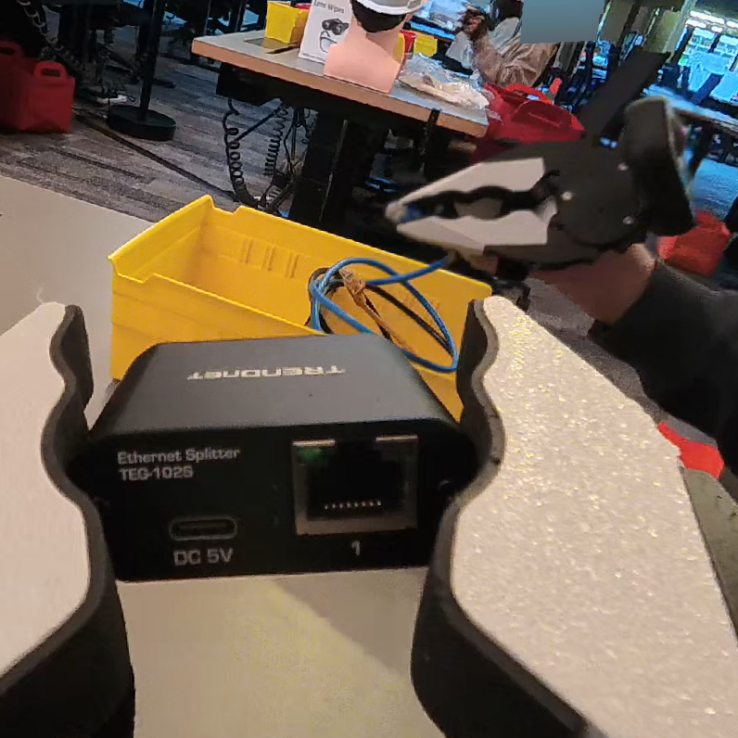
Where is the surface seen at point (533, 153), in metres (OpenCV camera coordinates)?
(0.111, -0.152, 0.542)

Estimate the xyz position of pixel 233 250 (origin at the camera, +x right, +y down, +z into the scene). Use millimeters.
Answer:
(-135, -114, 705)

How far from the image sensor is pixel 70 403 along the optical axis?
95mm

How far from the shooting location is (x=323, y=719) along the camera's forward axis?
1.213 feet

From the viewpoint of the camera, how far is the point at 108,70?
4.49 meters

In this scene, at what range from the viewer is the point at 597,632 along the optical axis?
2.87 inches

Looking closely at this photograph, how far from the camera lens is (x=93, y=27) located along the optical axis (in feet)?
13.24

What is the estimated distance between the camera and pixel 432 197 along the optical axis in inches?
21.24

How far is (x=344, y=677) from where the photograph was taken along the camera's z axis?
396 mm

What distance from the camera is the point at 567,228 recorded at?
20.47 inches

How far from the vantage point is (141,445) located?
0.09 metres
